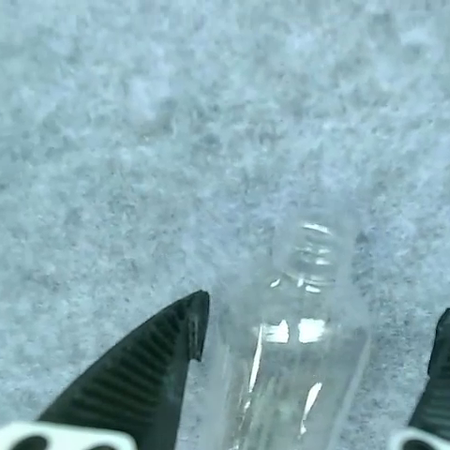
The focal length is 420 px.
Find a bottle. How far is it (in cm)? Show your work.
Pixel: (292, 330)
Opposite edges: (214, 324), (369, 340)
Span in the image = sqrt((369 - 214)^2 + (340 - 324)^2) = 156 px
Real span ≈ 5.2 cm
Depth = focal length * real span / span in the image = 420 * 5.2 / 156 = 14.0 cm
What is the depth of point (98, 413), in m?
0.080
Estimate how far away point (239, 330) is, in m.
0.134
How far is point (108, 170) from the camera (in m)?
0.121
